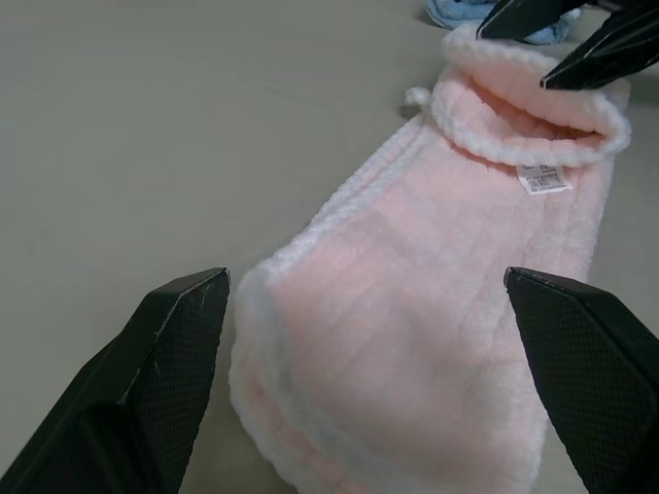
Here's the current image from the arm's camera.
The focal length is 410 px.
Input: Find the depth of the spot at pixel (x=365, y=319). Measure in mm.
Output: About 146 millimeters
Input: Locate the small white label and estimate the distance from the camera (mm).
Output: (x=543, y=181), 217 millimeters
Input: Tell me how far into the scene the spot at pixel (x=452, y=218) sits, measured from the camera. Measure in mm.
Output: About 195 millimeters
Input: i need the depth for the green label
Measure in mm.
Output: Can't see any green label
